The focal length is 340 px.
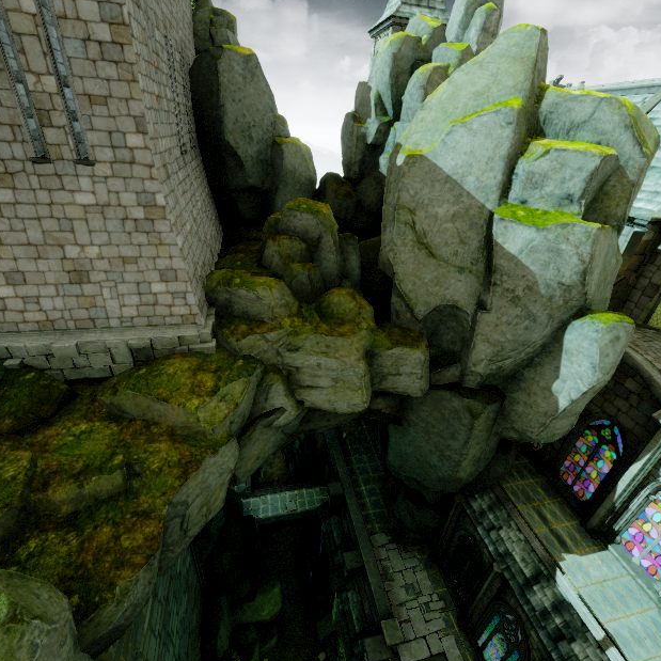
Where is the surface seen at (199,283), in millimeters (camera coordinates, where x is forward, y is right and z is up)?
(11697, -4513, 1613)

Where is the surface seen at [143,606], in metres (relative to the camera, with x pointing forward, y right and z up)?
(6.57, -3.62, -5.32)

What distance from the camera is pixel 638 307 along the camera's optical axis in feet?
51.4

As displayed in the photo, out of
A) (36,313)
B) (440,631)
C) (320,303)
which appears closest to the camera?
(36,313)

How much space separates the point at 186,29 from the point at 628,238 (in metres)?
23.2

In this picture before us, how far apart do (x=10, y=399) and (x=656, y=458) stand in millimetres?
20070

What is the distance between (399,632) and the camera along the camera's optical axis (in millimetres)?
16373

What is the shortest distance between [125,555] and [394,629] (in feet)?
52.0

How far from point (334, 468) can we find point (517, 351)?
58.4ft

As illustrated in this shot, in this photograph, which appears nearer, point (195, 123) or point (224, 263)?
point (224, 263)

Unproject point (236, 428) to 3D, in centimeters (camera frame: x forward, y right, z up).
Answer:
(1025, -283, -295)

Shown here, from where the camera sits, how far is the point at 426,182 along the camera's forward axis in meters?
11.5

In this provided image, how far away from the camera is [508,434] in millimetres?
13447

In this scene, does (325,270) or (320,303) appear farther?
(325,270)

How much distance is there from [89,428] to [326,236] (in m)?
10.4

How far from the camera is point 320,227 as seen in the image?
46.2 feet

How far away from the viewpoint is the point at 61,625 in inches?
195

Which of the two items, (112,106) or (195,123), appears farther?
(195,123)

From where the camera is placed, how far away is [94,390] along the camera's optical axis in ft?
33.5

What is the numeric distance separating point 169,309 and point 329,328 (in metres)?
5.24

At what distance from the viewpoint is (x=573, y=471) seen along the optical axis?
1096 inches

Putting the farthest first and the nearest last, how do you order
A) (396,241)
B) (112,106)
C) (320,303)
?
1. (320,303)
2. (396,241)
3. (112,106)

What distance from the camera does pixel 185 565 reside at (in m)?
14.7
